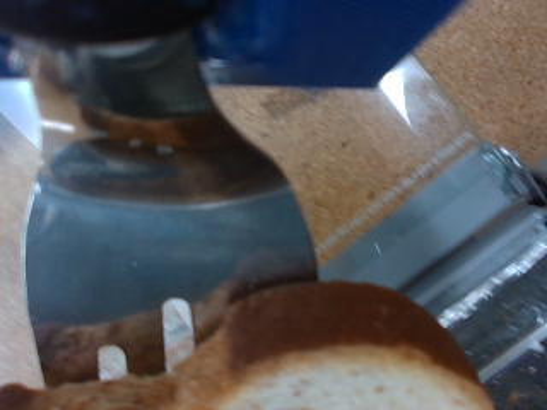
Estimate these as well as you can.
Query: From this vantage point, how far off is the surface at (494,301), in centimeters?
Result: The depth is 17.0 cm.
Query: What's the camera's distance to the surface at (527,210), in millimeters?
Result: 174 mm from the camera.
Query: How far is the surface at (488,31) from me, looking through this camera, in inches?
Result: The camera is 9.7 in from the surface at (488,31).
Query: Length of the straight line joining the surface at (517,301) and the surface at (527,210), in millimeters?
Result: I'd say 30 mm.
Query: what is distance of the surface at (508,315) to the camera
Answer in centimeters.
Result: Around 17.9 cm.
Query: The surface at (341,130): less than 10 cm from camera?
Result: no
